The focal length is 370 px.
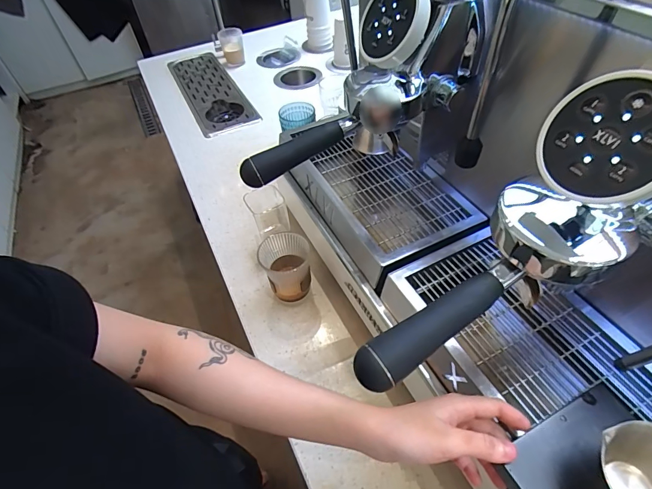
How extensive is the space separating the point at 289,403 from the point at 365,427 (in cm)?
6.9

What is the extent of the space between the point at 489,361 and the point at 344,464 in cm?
23.4

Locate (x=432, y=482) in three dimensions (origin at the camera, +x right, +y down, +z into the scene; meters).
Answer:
(0.130, 0.290, 0.456)

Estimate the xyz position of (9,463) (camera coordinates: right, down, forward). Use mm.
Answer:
(-163, 113, 193)

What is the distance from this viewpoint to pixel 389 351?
26.7 cm

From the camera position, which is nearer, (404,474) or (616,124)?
(616,124)

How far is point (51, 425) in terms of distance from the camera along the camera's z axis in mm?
218

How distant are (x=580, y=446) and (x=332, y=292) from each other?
404mm

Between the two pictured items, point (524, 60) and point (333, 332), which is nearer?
point (524, 60)

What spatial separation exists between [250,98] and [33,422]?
1146mm

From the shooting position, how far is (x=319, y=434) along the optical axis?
0.332 metres

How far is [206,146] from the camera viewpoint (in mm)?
962

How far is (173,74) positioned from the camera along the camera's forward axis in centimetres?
122.0

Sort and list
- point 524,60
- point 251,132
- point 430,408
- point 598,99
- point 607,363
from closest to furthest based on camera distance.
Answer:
1. point 598,99
2. point 430,408
3. point 607,363
4. point 524,60
5. point 251,132

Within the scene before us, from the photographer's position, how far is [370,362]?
270 millimetres

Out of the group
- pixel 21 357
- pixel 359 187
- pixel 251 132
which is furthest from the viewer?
pixel 251 132

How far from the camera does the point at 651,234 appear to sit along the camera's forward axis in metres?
0.298

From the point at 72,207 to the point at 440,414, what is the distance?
220.1cm

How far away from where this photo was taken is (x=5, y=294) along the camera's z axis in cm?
22.5

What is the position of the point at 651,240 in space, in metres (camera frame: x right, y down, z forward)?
(0.262, -0.003, 0.301)

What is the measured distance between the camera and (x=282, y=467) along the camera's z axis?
121.1 centimetres

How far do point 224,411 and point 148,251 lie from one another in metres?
1.655

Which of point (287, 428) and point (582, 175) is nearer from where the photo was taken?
point (582, 175)
